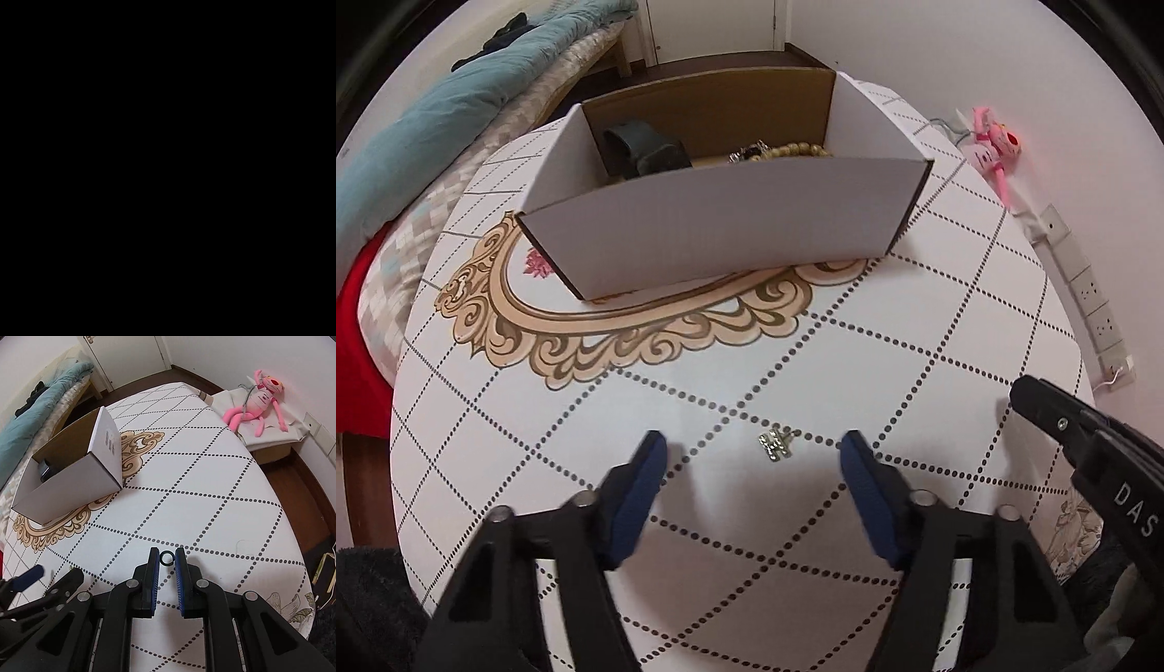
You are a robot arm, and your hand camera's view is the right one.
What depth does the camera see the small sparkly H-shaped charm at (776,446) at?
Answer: 13.0cm
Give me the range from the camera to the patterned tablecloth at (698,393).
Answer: 13.8cm
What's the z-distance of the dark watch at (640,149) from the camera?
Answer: 13.6cm
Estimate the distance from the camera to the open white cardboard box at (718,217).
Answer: 12.3cm
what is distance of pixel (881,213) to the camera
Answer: 13.2cm
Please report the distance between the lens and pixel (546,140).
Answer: 24.3cm
